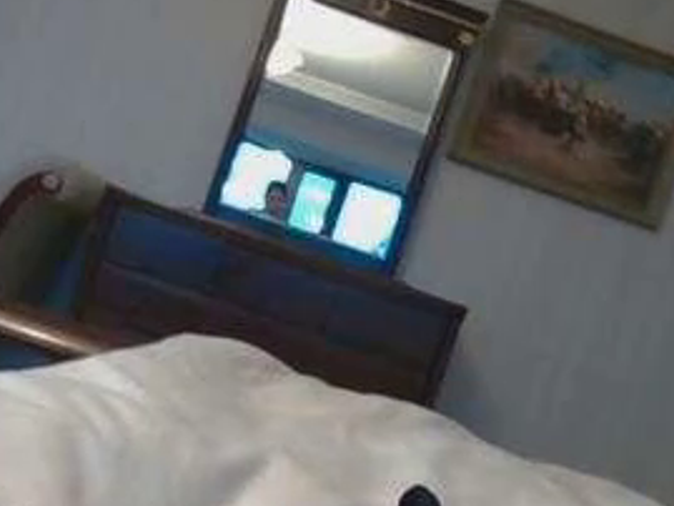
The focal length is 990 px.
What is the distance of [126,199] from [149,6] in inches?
33.81

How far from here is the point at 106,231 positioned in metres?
2.996

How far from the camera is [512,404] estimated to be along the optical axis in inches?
136.22

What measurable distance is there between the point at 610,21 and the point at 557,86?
0.985 feet

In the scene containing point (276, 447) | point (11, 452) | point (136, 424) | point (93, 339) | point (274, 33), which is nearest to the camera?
point (11, 452)

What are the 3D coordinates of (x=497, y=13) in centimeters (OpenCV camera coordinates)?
(56.6, -83.5, 353.2)

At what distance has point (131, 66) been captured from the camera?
3.501 metres

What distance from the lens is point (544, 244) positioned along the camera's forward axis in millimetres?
3495

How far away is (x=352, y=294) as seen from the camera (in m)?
2.999

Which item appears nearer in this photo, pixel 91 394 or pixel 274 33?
pixel 91 394

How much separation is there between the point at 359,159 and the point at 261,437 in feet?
9.162

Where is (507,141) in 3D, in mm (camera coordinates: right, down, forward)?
(602, -388, 3508)

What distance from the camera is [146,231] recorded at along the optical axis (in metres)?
2.999

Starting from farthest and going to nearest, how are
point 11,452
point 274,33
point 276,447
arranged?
point 274,33
point 276,447
point 11,452

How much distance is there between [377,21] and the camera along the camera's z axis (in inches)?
137.71

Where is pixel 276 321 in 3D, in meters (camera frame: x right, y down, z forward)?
(-0.179, 0.211, 2.990)

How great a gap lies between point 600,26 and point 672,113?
40.4cm

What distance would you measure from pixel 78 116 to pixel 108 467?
3.191 meters

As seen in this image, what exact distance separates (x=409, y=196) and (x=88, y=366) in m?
2.798

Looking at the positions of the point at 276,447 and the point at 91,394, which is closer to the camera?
the point at 91,394

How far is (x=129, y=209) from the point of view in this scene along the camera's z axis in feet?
9.844

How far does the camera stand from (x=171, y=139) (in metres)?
3.488

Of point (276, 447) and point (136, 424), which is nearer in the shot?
point (136, 424)
